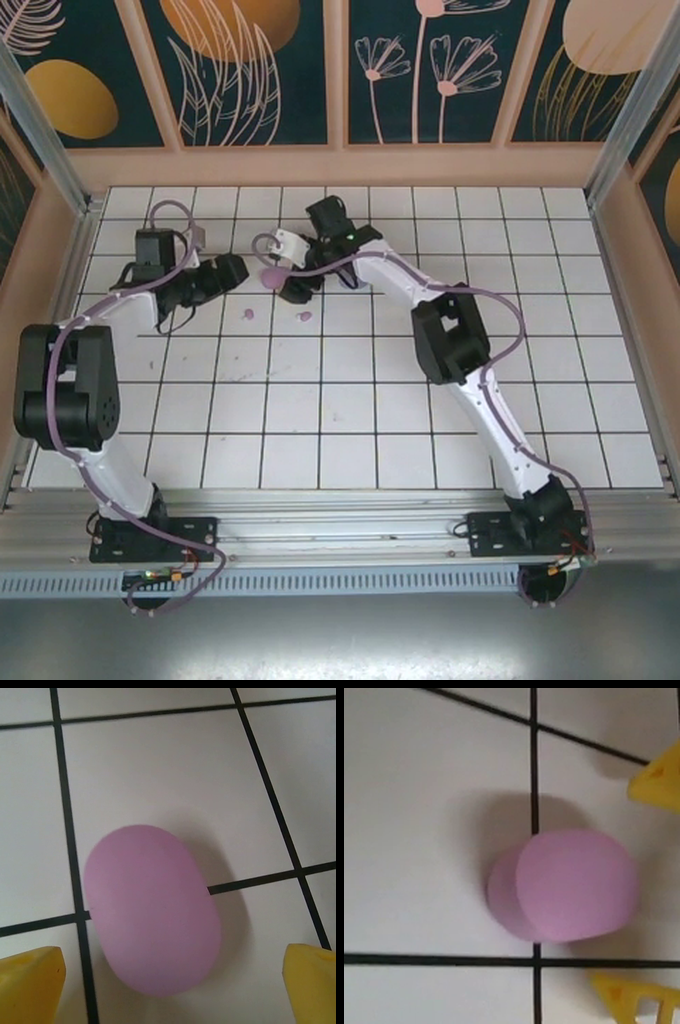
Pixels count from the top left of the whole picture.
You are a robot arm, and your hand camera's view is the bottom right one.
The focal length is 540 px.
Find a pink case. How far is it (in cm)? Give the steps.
Pixel: (559, 884)
Edge pixels: (562, 830), (562, 941)
Size in pixels = 941 - 830 = 111 px
Real size ≈ 4.0 cm
Depth = focal length * real size / size in pixels = 540 * 4.0 / 111 = 19.5 cm
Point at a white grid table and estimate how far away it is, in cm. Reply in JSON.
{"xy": [385, 797], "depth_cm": 18.1}
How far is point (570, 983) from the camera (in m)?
0.218
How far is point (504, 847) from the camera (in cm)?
20.9
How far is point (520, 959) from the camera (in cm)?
20.4
